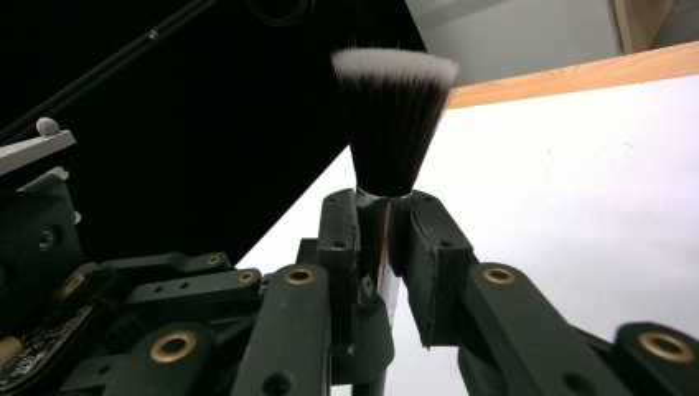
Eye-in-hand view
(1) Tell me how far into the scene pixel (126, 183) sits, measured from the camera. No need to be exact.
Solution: 103 centimetres
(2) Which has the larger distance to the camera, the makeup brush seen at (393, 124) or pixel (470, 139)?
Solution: Pixel (470, 139)
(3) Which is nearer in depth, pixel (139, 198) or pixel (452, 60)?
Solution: Pixel (139, 198)
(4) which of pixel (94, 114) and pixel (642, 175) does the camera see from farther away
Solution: Pixel (94, 114)
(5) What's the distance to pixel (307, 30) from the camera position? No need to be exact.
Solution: 144 centimetres
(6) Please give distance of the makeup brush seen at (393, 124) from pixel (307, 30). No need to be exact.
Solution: 152 centimetres
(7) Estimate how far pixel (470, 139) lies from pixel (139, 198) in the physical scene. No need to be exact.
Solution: 99 centimetres
